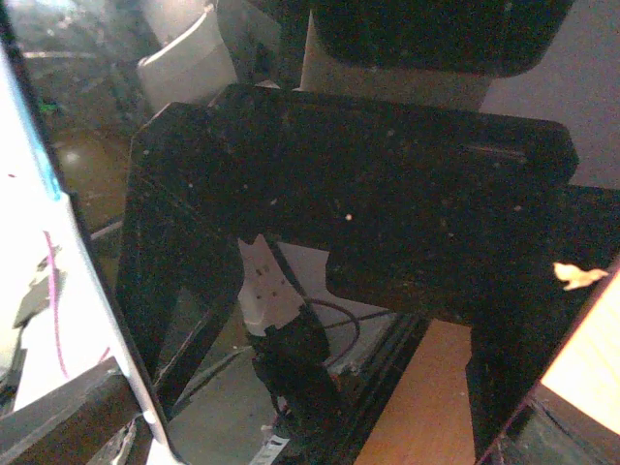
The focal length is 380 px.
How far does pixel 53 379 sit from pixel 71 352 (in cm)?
5.3

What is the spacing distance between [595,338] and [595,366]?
0.016 metres

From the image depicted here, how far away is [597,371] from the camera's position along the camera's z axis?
0.213m

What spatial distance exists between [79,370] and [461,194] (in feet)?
2.268

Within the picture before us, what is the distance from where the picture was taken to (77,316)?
670 millimetres

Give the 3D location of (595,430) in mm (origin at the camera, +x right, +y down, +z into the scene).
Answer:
(46, 32, 61)

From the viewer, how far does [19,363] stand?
749 millimetres

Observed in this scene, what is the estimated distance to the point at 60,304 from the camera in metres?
0.746

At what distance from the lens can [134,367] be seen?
0.072m

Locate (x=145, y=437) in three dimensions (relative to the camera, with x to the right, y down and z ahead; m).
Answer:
(-0.037, 0.046, 0.084)

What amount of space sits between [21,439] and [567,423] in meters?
0.087

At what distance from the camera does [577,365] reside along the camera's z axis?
219 millimetres

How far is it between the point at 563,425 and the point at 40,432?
0.283ft

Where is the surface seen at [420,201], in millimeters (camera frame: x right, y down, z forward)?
(16, -4, 56)

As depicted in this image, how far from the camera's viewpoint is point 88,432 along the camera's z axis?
0.231 ft

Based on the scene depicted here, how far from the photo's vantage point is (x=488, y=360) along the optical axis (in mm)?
68

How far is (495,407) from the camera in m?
0.070
